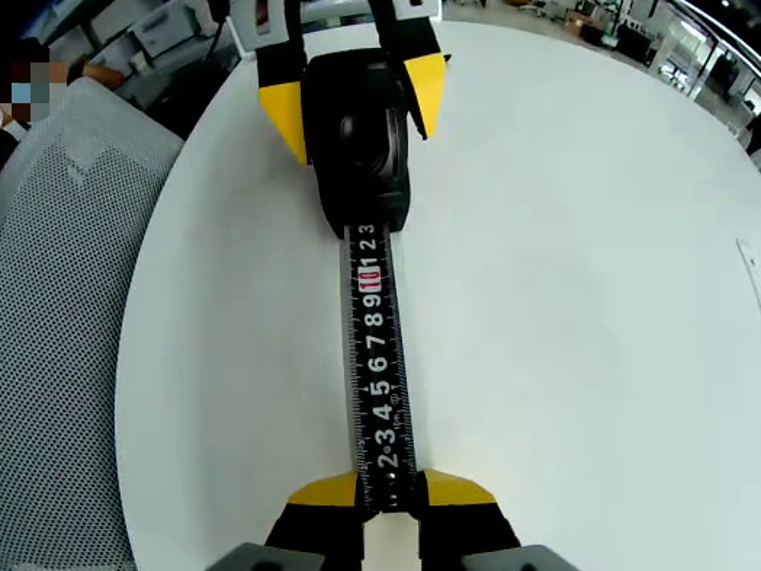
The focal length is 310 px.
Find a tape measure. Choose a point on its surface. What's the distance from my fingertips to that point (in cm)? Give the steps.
Where the fingertips would meet: pixel (403, 471), depth: about 12.5 cm
Tape measure: pixel (382, 424), depth: about 11.2 cm
Forward = object depth - fingertip depth = 11.2 - 12.5 = -1.3 cm
Right of the fingertips: about -0.8 cm
Down from the fingertips: about -2.6 cm
Distance = sqrt(forward^2 + right^2 + down^2) = sqrt((-1.3)^2 + (-0.8)^2 + (-2.6)^2) = 3.0 cm
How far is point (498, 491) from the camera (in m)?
0.122
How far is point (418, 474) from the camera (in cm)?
10.8
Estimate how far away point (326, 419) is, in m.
0.135
